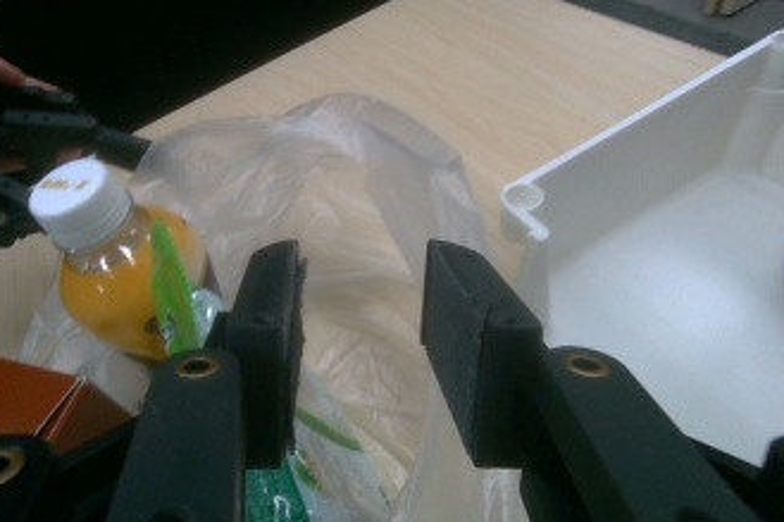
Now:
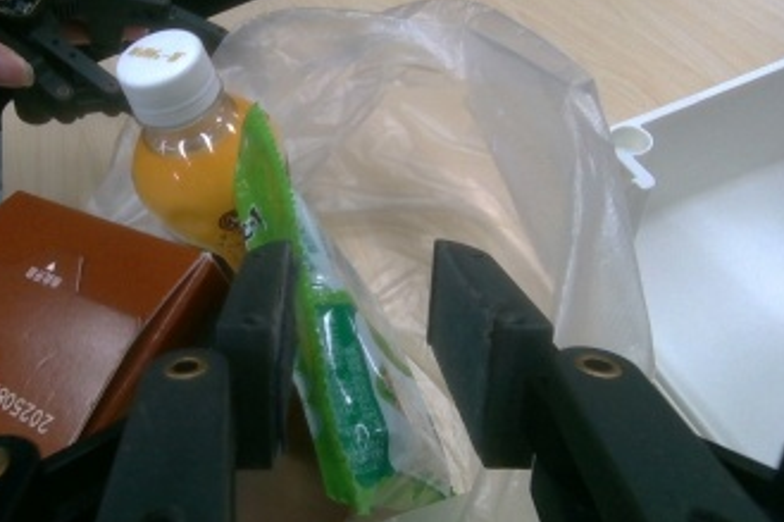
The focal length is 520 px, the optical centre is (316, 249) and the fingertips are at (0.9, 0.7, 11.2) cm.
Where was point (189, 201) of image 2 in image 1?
[115, 311]
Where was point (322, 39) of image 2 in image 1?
[234, 144]
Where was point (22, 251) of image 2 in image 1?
out of view
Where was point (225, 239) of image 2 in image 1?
[154, 343]
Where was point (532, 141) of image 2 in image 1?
[416, 218]
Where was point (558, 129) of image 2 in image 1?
[429, 208]
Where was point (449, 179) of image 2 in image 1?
[379, 251]
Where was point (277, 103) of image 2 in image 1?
[202, 206]
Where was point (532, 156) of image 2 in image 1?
[418, 231]
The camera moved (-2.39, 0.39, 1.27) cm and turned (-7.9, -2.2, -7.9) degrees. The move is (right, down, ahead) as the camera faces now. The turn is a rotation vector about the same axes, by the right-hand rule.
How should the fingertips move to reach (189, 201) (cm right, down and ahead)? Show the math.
In image 1: (115, 311)
Lens distortion: small
Without the rotation = (115, 311) rotated by (7.9, 2.2, 7.9) degrees = (137, 213)
Parallax in x = 137 − 189 = -52 px
Pixels from centre = 137 − 316 = -179 px
Depth = (focal length × move right − pixels from centre × move ahead) / parallax = (520 × (-2.39) − (-179) × 1.27) / (-52) = (-1242.8 − (-227.33)) / (-52) = -1015.47 / (-52) = 19.5 cm
Right of the camera = (x − centre x) × depth / focal length = (189 − 316) × 19.5 / 520 = -4.8 cm
Down from the camera = (y − centre y) × depth / focal length = (201 − 249) × 19.5 / 520 = -1.8 cm
Offset = (right, down, depth) − fingertips = (-4.8, -1.8, 19.5) − (0.9, 0.7, 11.2) = (-5.7, -2.5, 8.3) cm
If I closed now, would that point be between the fingertips? no
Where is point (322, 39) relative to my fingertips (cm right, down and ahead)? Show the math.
In image 1: (234, 144)
Lens distortion: small
Without the rotation = (234, 144) rotated by (7.9, 2.2, 7.9) degrees = (272, 58)
Parallax in x = 272 − 322 = -50 px
Pixels from centre = 272 − 316 = -44 px
Depth = (focal length × move right − pixels from centre × move ahead) / parallax = (520 × (-2.39) − (-44) × 1.27) / (-50) = (-1242.8 − (-55.88)) / (-50) = -1186.92 / (-50) = 23.7 cm
Right of the camera = (x − centre x) × depth / focal length = (322 − 316) × 23.7 / 520 = 0.3 cm
Down from the camera = (y − centre y) × depth / focal length = (39 − 249) × 23.7 / 520 = -9.6 cm
Offset = (right, down, depth) − fingertips = (0.3, -9.6, 23.7) − (0.9, 0.7, 11.2) = (-0.6, -10.3, 12.5) cm
If I closed now, would that point be between the fingertips? no
